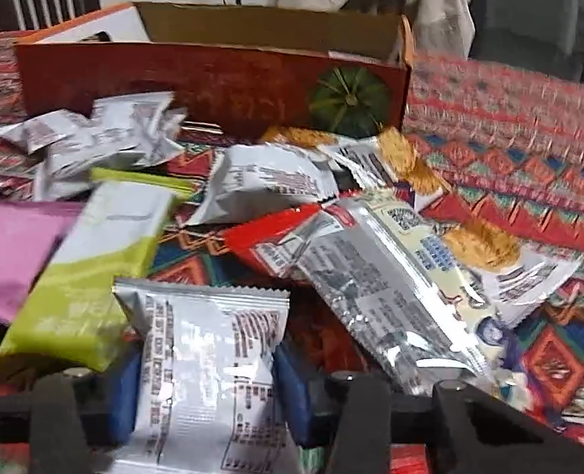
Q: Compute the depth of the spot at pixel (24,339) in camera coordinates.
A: 158 millimeters.
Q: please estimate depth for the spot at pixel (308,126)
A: 347 millimeters.
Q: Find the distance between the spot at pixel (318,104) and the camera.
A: 336 millimeters.
